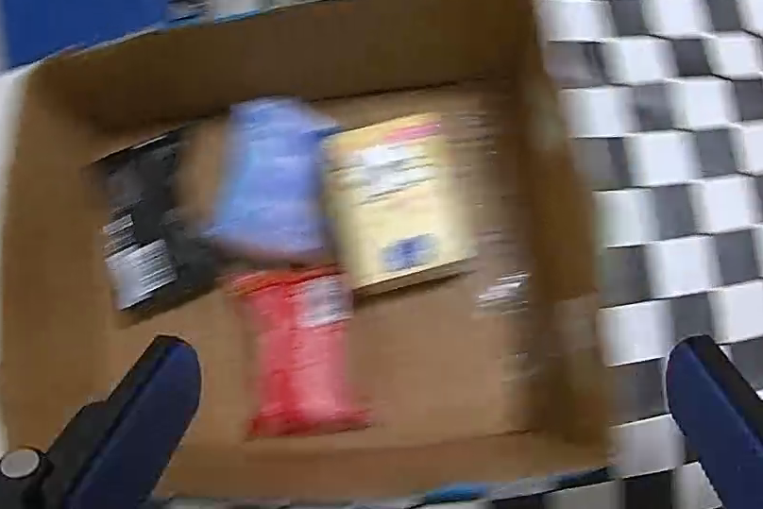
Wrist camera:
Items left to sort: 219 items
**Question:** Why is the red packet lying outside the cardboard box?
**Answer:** It isn't outside; it's inside the box.

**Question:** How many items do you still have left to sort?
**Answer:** I still have 219 items left to sort.

**Question:** Estimate the distance between the camera and the thing near x=548, y=211.
**Answer:** 335 millimetres.

**Question:** Would you mind estimating how wide the yellow tissue pack near x=402, y=200 is?
**Answer:** 78 millimetres.

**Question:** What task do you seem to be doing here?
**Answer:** I seem to be picking packaged items from a cardboard box or placing them into it.

**Question:** Please report the distance between the lens and the red packet near x=297, y=351.
**Answer:** 322 millimetres.

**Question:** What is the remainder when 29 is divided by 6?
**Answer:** It's 5.

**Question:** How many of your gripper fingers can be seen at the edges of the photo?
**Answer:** Two fingers.

